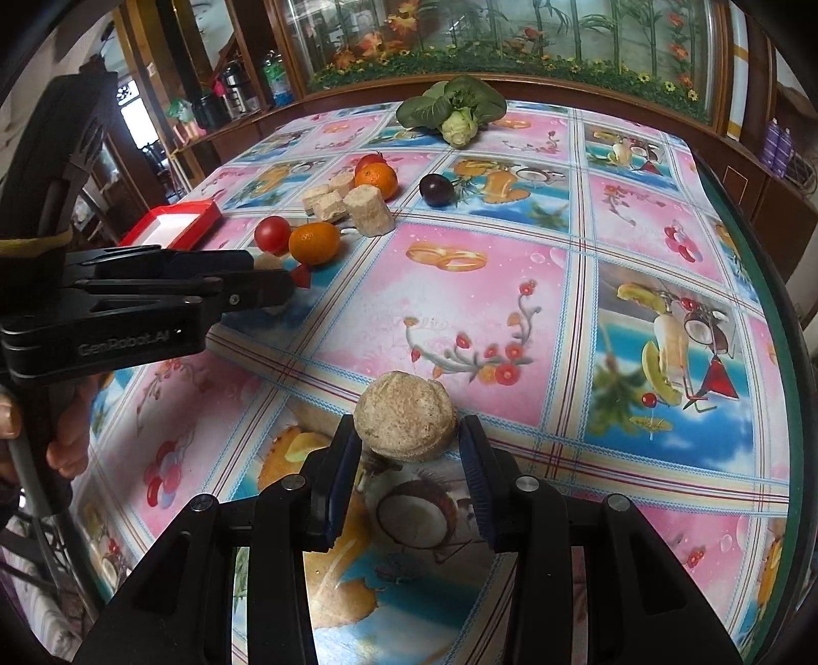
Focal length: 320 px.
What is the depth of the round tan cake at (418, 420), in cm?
11.2
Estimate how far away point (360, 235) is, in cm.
22.7
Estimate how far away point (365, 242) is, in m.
0.220
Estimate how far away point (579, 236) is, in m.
0.192
